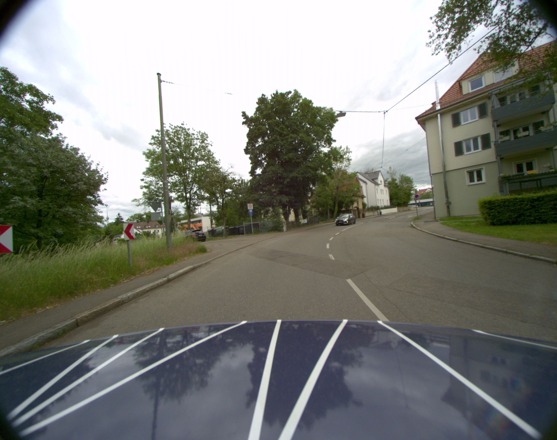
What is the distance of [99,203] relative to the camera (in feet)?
36.1

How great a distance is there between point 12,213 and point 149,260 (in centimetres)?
667

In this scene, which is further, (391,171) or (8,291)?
(391,171)

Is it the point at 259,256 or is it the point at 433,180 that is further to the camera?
the point at 433,180

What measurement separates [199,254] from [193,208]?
2369cm

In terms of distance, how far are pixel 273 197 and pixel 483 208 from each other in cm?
1707

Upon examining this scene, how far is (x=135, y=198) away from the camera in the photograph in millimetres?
31959

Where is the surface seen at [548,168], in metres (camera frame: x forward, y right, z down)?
(15.38, 21.11, -4.18)

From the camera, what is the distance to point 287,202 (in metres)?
23.2

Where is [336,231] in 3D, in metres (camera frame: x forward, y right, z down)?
(19.03, 5.52, 0.87)

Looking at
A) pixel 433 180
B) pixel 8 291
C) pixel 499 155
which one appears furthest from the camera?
pixel 433 180

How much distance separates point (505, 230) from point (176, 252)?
16685mm

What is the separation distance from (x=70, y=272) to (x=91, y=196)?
784cm

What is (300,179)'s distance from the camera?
67.9 ft

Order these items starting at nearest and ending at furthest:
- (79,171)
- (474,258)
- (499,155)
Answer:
(474,258), (79,171), (499,155)

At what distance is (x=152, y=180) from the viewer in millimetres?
32206

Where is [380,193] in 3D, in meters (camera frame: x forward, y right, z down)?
(55.17, 28.41, -8.24)

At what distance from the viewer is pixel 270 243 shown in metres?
12.7

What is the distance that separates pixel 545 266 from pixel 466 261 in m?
1.60

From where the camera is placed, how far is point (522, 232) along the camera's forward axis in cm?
964

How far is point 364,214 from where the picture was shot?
1693 inches

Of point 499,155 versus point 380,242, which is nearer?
point 380,242

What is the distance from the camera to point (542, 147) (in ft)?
48.1
